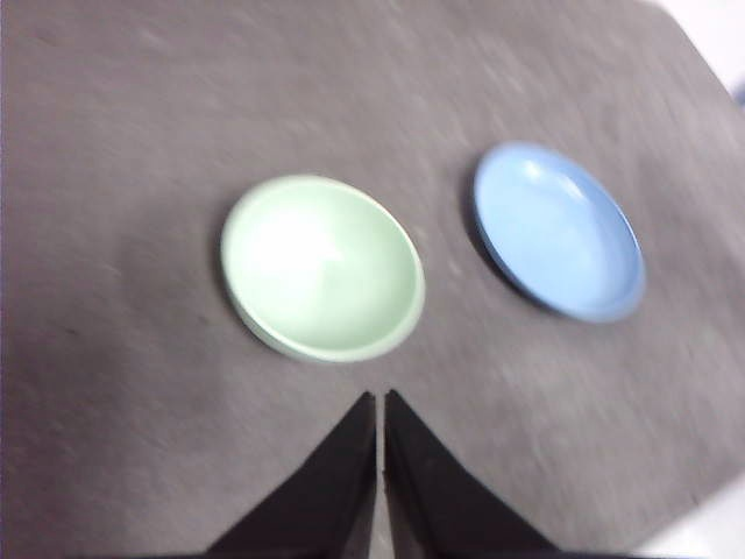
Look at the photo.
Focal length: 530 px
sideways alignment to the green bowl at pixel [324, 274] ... Left by 0.045 metres.
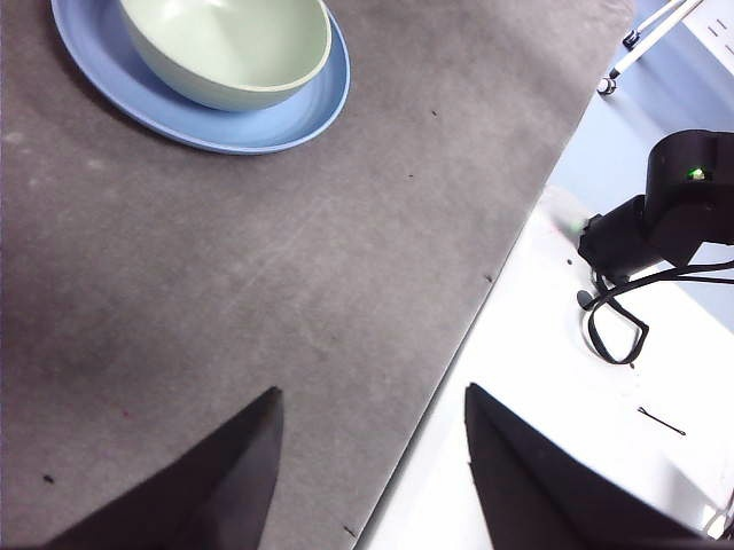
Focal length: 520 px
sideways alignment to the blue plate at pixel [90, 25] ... Left by 0.187 metres.
